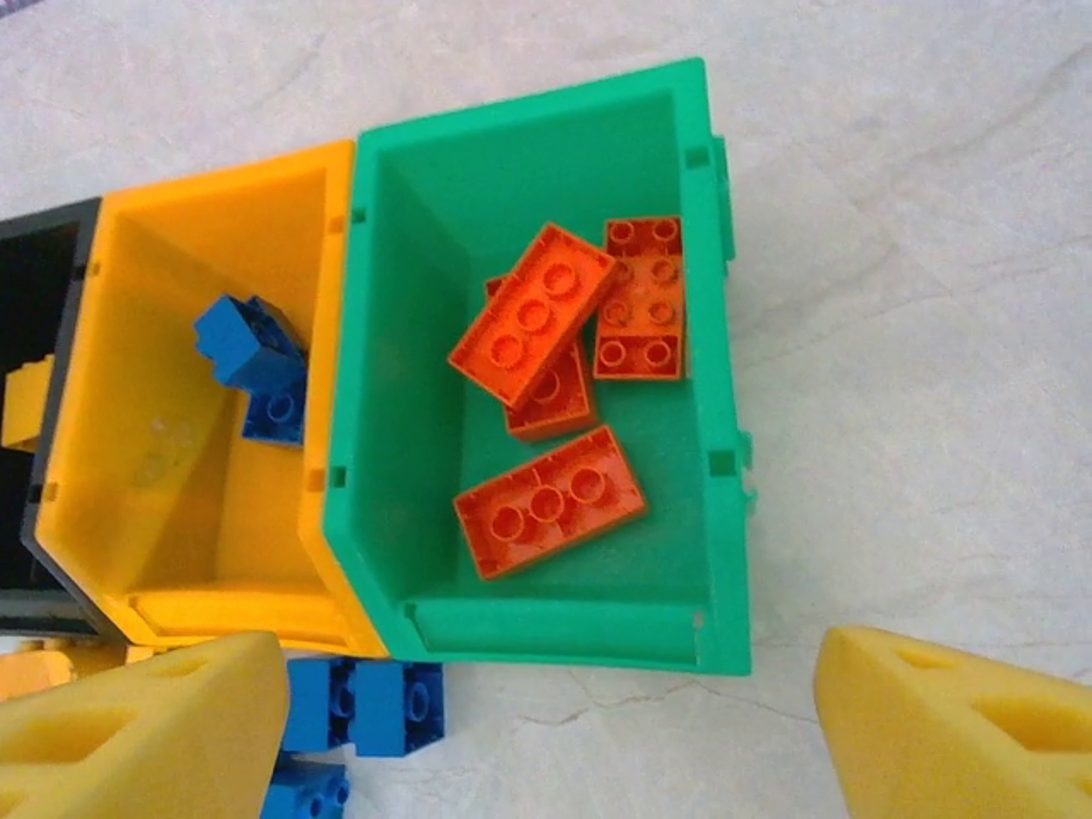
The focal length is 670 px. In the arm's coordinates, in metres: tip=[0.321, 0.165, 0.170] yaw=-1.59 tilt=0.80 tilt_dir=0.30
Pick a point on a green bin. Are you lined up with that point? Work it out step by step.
Green bin: at (410, 307)
Going straight down, the gripper lands at: (668, 637)
Error right in the picture ≈ -0.083 m
Error up in the picture ≈ 0.113 m
Picture right, in the arm's axes = (cos(yaw), sin(yaw)) = (cos(-1.59), sin(-1.59)) = (-0.019, -1.000)
Picture up, in the arm's axes = (-sin(yaw), cos(yaw)) = (1.000, -0.019)
Move = error right · picture right + error up · picture up = -0.083 · (-0.019, -1.000) + 0.113 · (1.000, -0.019) = (0.115, 0.081) m
Target = tip + move = (0.321, 0.165) + (0.115, 0.081) = (0.436, 0.246) m
Length of the move = √(0.115² + 0.081²) = 0.141 m
Lined up (within 0.02 m)? 0.141 ≥ 0.02, so no
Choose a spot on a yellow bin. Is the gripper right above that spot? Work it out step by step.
Yellow bin: at (171, 495)
Going straight down, the gripper lands at: (668, 637)
Error right in the picture ≈ -0.206 m
Error up in the picture ≈ 0.056 m
Picture right, in the arm's axes = (cos(yaw), sin(yaw)) = (cos(-1.59), sin(-1.59)) = (-0.019, -1.000)
Picture up, in the arm's axes = (-sin(yaw), cos(yaw)) = (1.000, -0.019)
Move = error right · picture right + error up · picture up = -0.206 · (-0.019, -1.000) + 0.056 · (1.000, -0.019) = (0.060, 0.205) m
Target = tip + move = (0.321, 0.165) + (0.060, 0.205) = (0.381, 0.370) m
Length of the move = √(0.060² + 0.205²) = 0.214 m
Lined up (within 0.02 m)? 0.214 ≥ 0.02, so no
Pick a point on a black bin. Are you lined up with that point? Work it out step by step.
Black bin: at (34, 290)
Going straight down, the gripper lands at: (668, 637)
Error right in the picture ≈ -0.315 m
Error up in the picture ≈ 0.169 m
Picture right, in the arm's axes = (cos(yaw), sin(yaw)) = (cos(-1.59), sin(-1.59)) = (-0.019, -1.000)
Picture up, in the arm's axes = (-sin(yaw), cos(yaw)) = (1.000, -0.019)
Move = error right · picture right + error up · picture up = -0.315 · (-0.019, -1.000) + 0.169 · (1.000, -0.019) = (0.175, 0.312) m
Target = tip + move = (0.321, 0.165) + (0.175, 0.312) = (0.496, 0.477) m
Length of the move = √(0.175² + 0.312²) = 0.358 m
Lined up (within 0.02 m)? 0.358 ≥ 0.02, so no
